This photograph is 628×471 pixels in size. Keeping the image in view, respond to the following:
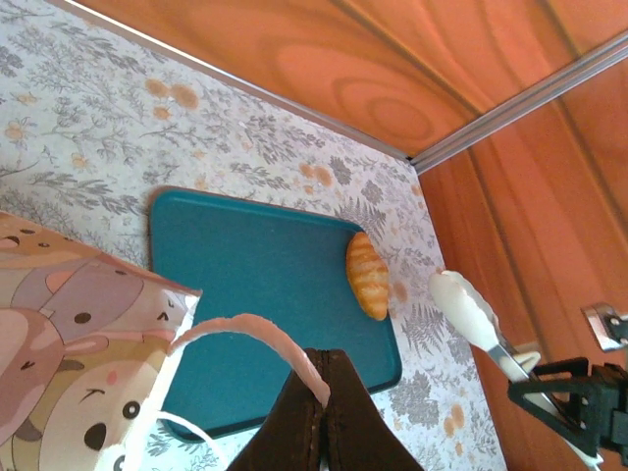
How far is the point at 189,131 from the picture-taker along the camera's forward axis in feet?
1.670

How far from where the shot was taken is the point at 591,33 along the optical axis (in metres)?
0.696

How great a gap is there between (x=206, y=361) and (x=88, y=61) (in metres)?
0.373

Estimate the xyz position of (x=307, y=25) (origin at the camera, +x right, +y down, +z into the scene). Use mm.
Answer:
(-11, -325, 590)

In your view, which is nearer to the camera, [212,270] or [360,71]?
[212,270]

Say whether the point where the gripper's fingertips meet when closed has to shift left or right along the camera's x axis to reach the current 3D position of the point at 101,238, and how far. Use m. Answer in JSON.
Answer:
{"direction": "left", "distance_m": 0.214}

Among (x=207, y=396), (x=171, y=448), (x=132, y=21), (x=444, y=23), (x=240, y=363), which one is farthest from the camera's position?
(x=444, y=23)

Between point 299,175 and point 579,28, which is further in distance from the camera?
point 579,28

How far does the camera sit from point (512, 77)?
30.37 inches

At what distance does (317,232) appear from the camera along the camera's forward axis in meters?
0.600

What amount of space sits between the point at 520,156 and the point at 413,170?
236 mm

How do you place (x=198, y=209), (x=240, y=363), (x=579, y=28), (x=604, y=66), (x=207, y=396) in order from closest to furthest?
(x=207, y=396) < (x=240, y=363) < (x=198, y=209) < (x=579, y=28) < (x=604, y=66)

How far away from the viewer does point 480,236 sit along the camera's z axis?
86.6 cm

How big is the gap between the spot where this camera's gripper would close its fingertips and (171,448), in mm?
329

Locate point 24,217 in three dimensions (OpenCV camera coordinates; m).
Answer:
(-0.261, -0.016, 0.340)

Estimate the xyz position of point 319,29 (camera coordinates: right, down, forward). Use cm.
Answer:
(0.8, -32.4, 60.2)

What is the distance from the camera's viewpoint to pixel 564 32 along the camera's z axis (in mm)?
684

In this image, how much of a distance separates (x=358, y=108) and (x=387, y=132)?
5.00 inches

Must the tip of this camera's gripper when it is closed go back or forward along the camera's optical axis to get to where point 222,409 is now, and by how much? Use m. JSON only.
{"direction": "forward", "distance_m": 0.295}

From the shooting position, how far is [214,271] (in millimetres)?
448

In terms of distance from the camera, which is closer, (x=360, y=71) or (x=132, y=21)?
(x=132, y=21)

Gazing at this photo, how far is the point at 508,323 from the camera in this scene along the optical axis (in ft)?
2.599

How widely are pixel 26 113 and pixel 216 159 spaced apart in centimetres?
21.2

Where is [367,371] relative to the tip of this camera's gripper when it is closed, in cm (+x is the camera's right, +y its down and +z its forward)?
(7.5, 16.6, 45.9)

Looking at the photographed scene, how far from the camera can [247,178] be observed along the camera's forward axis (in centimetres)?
55.0

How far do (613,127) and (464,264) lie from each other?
0.386 metres

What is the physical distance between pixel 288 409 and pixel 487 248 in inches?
34.58
